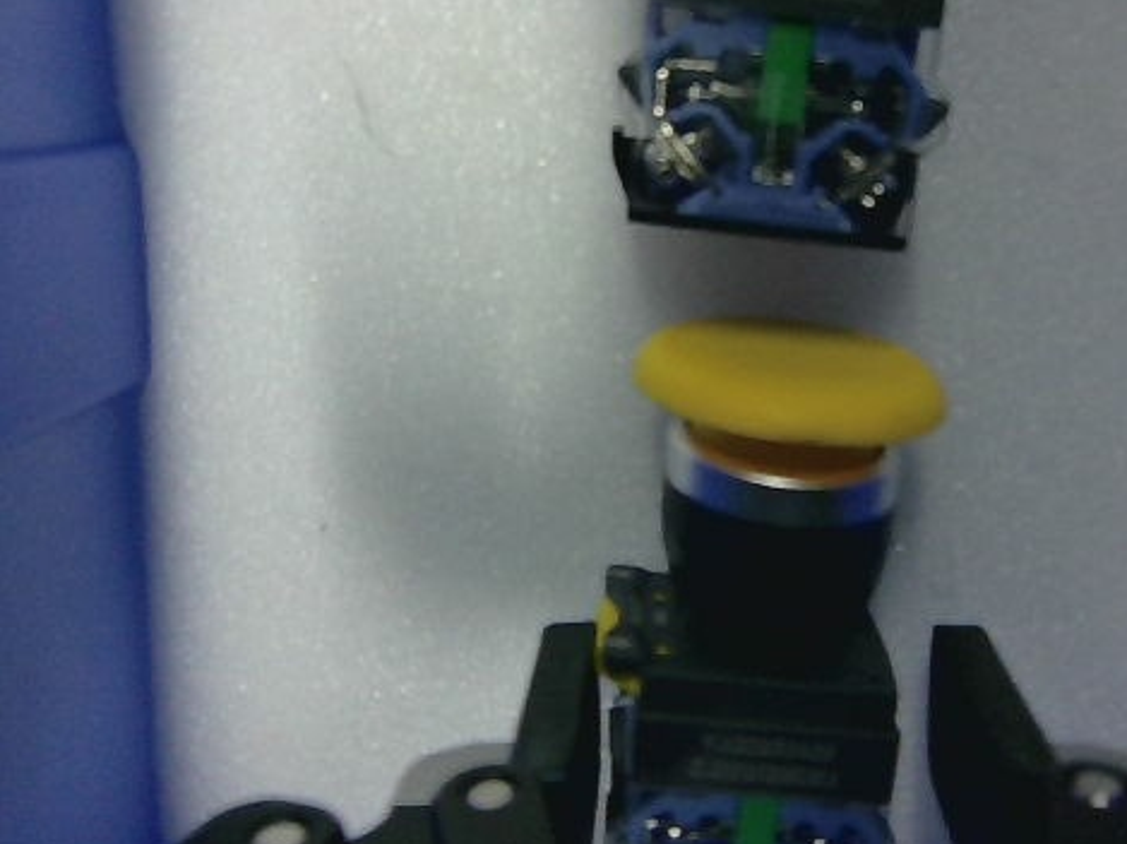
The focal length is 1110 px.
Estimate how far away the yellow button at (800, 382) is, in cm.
14.7
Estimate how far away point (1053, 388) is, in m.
0.175
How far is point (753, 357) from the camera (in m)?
0.149
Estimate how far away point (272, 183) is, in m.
0.168
